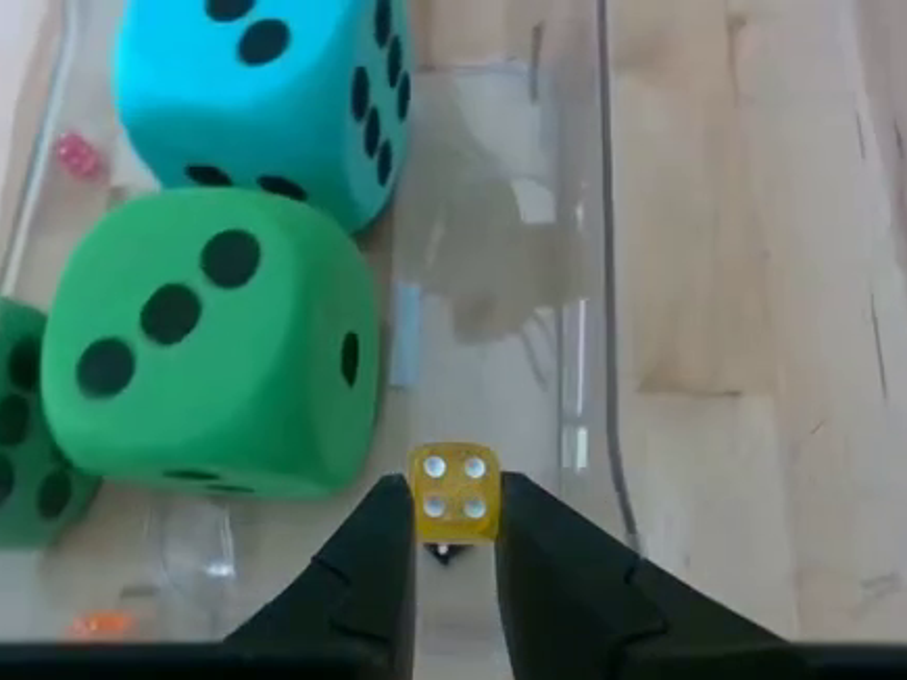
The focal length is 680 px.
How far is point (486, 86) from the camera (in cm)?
28.0
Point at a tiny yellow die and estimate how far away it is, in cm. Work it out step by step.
Location: (455, 495)
Opposite edges: (450, 443), (461, 544)
Span in pixels = √((461 - 450)² + (544 - 443)²) = 102 px
Actual span ≈ 1.6 cm
Distance from the camera = focal length × actual span / span in pixels = 680 × 1.6 / 102 = 10.7 cm
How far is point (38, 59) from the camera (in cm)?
33.2
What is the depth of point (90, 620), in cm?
24.1
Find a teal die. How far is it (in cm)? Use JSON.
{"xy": [270, 94], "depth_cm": 19.3}
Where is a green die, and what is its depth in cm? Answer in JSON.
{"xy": [207, 343], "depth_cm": 17.0}
